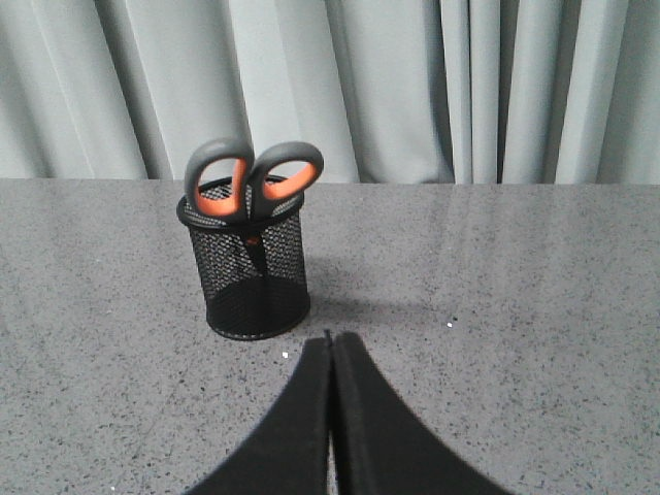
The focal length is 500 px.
- viewer distance to point x=490, y=27: 20.1 inches.
- the bucket @ x=255, y=272 compared to point x=417, y=169, nearer: The bucket @ x=255, y=272.
- point x=451, y=112 depth from viewpoint: 22.4 inches.
